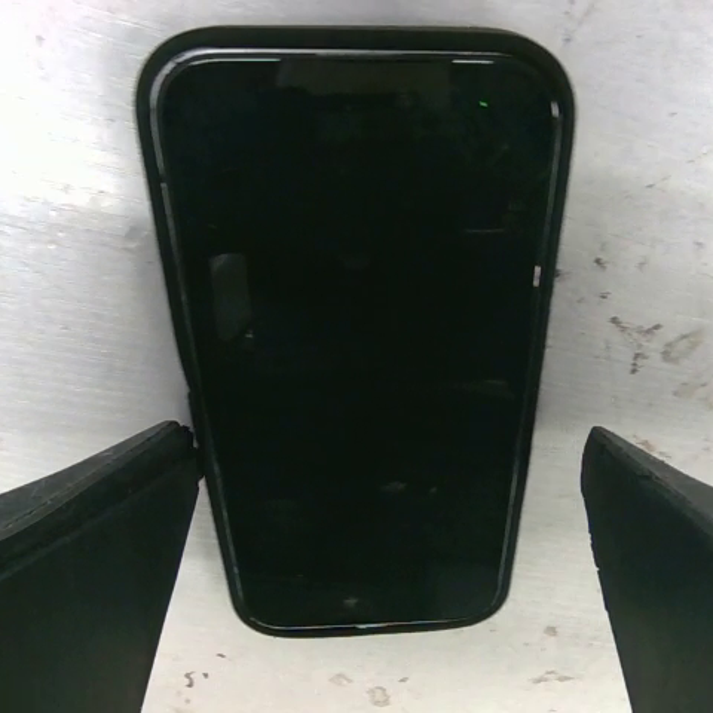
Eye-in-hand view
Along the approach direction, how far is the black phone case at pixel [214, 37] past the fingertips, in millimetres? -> approximately 29 mm
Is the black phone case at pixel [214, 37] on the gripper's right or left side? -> left
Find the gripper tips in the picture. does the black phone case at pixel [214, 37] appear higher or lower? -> higher
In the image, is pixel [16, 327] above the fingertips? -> yes
